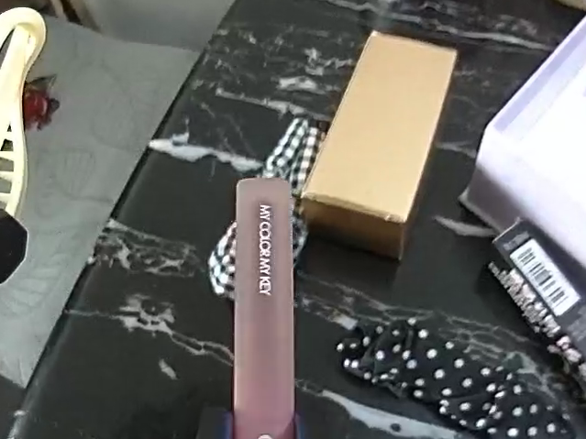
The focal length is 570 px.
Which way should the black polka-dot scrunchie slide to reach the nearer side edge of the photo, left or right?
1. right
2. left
1
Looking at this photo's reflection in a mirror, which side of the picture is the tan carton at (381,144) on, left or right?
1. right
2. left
2
